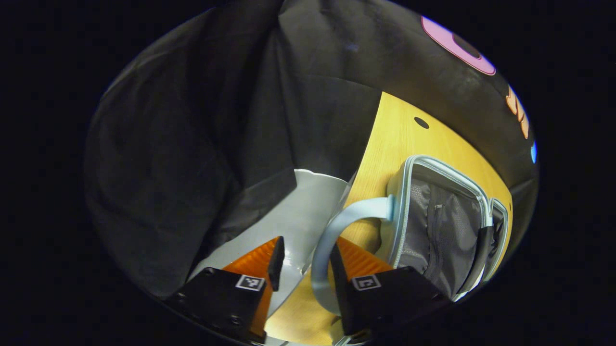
- closer: the suitcase handle at x=337, y=226 or point x=304, y=68: the suitcase handle at x=337, y=226
- distance camera to point x=405, y=104: 394 mm
- Euclidean point x=304, y=68–point x=303, y=97: 135 mm
- the suitcase handle at x=337, y=226 to point x=213, y=255 dist: 832 mm
- camera depth of point x=354, y=154: 742 mm
- point x=405, y=104 ↔ point x=362, y=252 distance: 539 mm
